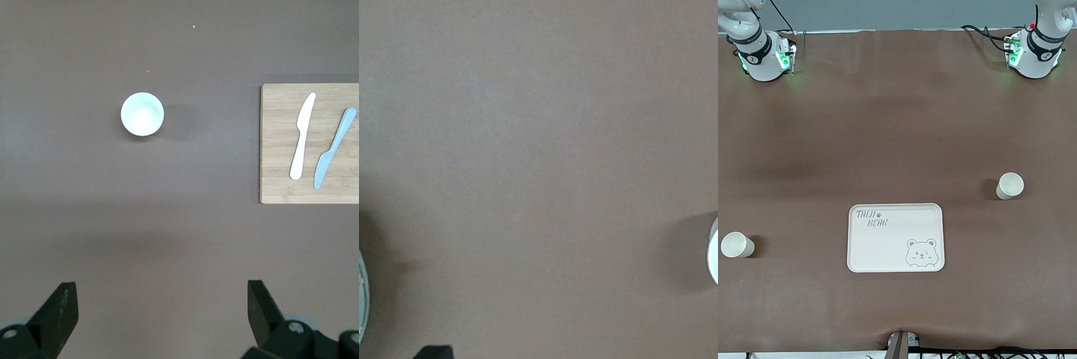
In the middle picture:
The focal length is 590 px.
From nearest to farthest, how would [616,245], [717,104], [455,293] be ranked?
[717,104] < [616,245] < [455,293]

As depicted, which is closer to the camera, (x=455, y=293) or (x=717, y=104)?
(x=717, y=104)

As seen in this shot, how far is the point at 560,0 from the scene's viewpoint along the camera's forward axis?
57.8 cm

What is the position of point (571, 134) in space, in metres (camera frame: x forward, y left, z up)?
(0.595, -0.034, 0.045)

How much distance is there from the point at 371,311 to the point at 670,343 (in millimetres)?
310

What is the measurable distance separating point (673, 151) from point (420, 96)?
257 millimetres

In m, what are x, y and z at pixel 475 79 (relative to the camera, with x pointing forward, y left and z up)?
(0.606, 0.060, 0.099)

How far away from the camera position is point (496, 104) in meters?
0.605

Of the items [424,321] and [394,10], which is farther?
[424,321]

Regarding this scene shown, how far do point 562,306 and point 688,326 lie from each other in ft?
0.434

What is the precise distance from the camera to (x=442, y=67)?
0.611m

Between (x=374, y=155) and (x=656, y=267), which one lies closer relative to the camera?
(x=656, y=267)

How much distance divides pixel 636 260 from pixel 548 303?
0.102m

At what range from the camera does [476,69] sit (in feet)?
1.983

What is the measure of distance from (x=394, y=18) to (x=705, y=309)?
0.426 m

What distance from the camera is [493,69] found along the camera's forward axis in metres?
0.601

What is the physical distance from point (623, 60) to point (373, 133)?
0.260 meters

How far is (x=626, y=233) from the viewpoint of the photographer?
598 millimetres

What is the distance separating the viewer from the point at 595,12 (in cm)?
57.3

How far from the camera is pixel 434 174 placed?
0.628 meters

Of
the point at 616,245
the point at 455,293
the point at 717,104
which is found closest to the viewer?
the point at 717,104

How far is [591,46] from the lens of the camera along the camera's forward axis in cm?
57.9

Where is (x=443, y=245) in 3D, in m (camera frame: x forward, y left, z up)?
(0.637, 0.093, -0.067)
